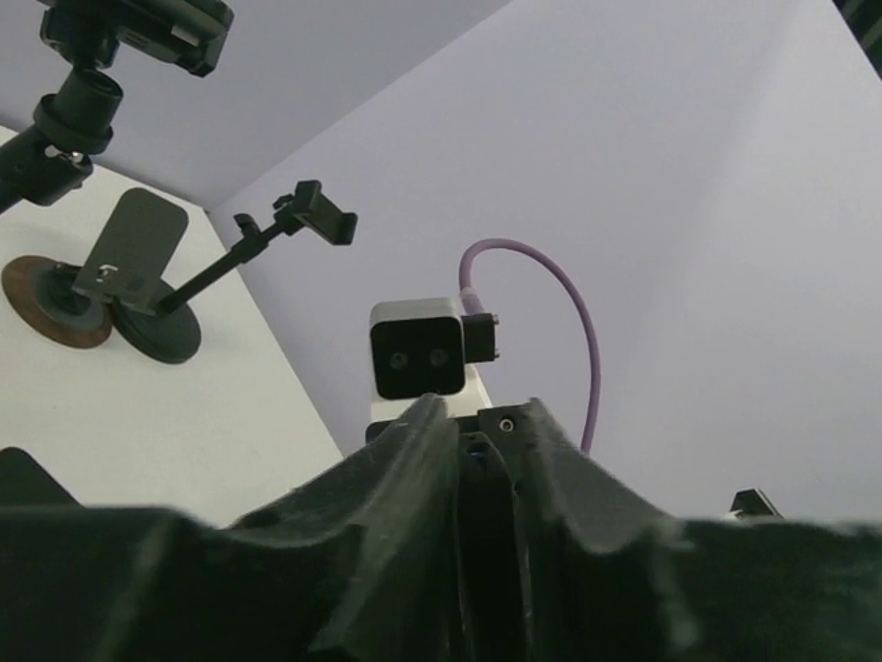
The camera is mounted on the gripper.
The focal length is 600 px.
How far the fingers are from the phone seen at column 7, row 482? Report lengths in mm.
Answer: 395 mm
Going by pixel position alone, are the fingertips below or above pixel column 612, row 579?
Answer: above
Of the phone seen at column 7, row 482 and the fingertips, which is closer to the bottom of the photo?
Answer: the phone seen at column 7, row 482
